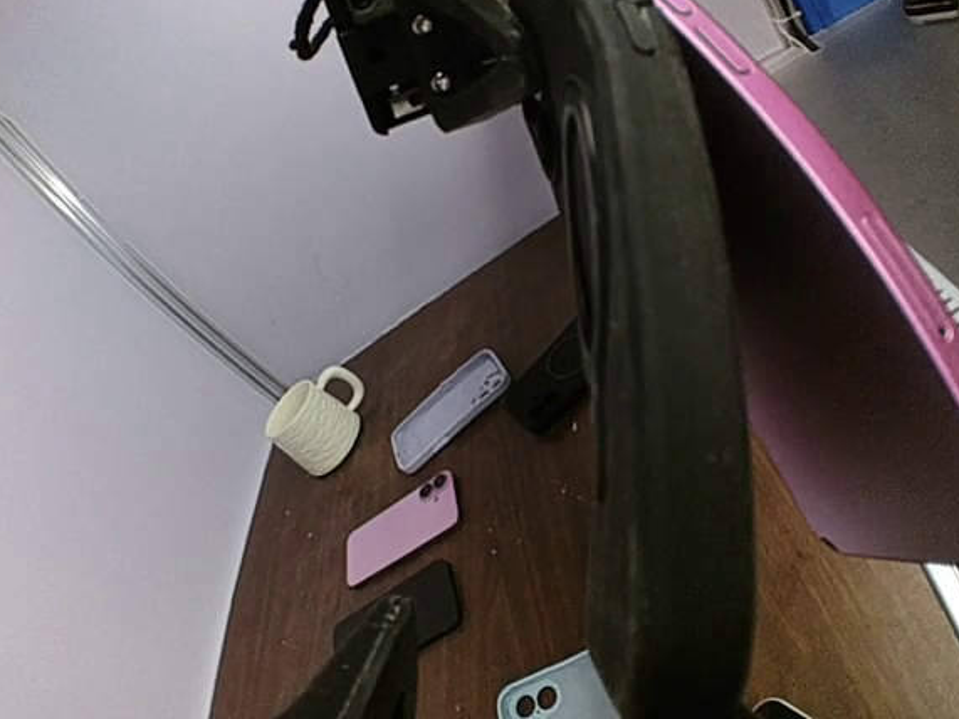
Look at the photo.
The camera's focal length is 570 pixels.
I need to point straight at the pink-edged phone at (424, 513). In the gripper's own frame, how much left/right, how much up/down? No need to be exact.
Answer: The gripper should go 3 inches left and 11 inches down.
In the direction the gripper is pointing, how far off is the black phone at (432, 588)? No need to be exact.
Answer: It's 10 inches.
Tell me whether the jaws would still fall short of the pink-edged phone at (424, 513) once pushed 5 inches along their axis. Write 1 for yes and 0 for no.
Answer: 1
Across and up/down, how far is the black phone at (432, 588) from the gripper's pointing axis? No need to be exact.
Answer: Aligning the claw with the black phone at (432, 588) in the tool frame takes 3 inches left and 11 inches down.
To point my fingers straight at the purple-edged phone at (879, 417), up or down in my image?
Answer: I'd say up.
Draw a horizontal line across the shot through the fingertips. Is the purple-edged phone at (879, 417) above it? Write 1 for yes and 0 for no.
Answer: 1.
